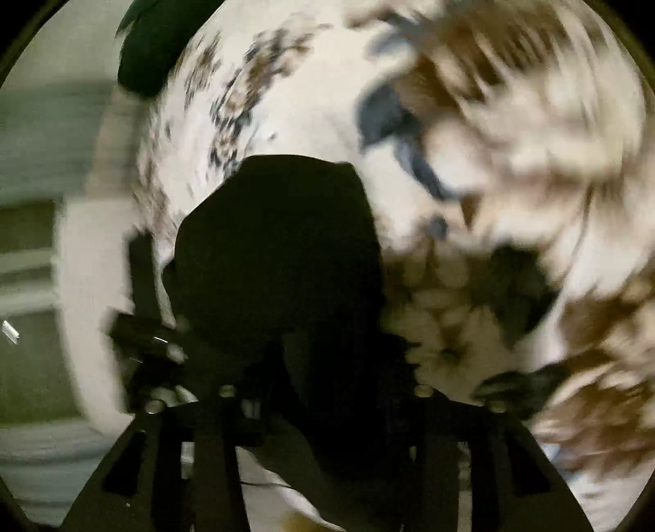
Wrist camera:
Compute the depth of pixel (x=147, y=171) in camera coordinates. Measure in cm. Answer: 67.3
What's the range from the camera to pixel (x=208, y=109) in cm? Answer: 27.8
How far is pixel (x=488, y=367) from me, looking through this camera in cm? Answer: 8.9
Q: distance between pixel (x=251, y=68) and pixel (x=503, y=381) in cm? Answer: 33.4
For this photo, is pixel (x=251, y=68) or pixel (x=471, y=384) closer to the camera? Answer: pixel (x=471, y=384)
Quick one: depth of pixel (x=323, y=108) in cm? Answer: 14.0
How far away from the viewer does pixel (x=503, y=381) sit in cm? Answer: 8.4
